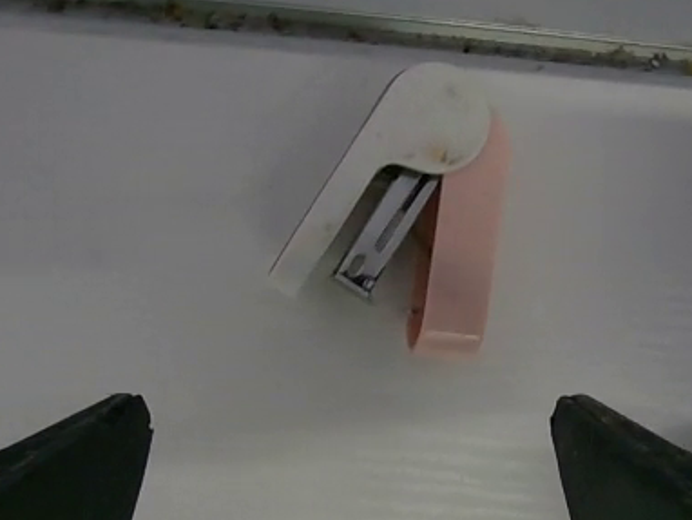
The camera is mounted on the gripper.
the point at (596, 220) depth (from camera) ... 18.6 cm
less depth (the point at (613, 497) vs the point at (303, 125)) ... the point at (613, 497)
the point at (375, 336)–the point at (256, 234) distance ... 3.9 cm
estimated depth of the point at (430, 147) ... 17.8 cm
